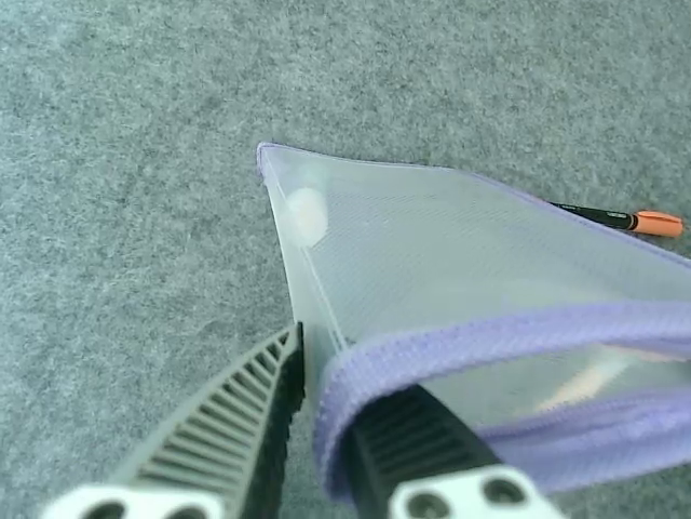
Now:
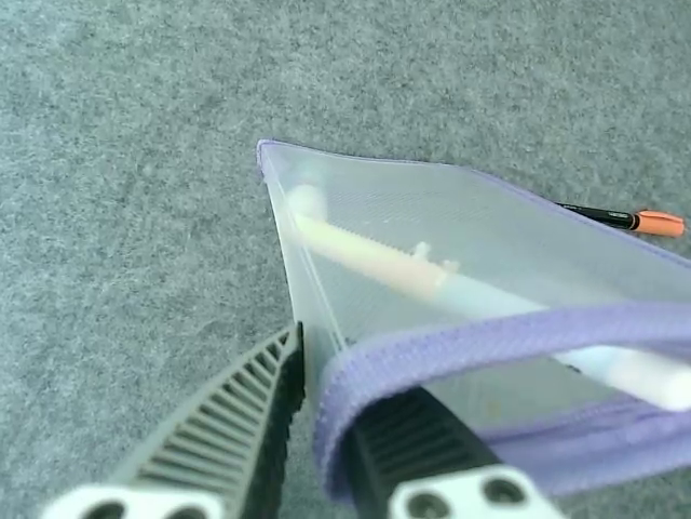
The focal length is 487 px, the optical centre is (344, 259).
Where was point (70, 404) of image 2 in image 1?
[71, 404]
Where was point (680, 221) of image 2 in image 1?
[679, 221]
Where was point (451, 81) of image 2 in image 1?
[450, 82]
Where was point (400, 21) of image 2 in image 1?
[399, 22]
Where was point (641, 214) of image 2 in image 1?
[640, 214]
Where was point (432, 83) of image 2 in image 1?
[431, 84]
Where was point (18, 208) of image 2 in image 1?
[19, 208]
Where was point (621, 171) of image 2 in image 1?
[619, 171]
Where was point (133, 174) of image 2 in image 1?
[133, 175]
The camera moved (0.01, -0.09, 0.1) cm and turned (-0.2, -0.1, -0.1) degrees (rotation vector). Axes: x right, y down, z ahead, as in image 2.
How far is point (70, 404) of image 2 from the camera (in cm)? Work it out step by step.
Same point in image 1: (71, 404)
Lens distortion: small
Without the rotation = (71, 404) rotated by (0.2, 0.1, 0.1) degrees = (72, 402)
Disparity in x = 72 - 70 = 2 px, too small to triangulate
Estimated depth ≈ 23.8 cm
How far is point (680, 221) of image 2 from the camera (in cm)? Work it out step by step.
Same point in image 1: (679, 221)
Lens distortion: small
Without the rotation = (679, 221) rotated by (0.2, 0.1, 0.1) degrees = (680, 220)
Disparity in y = 220 - 221 = -1 px, too small to triangulate
Estimated depth ≈ 34.2 cm
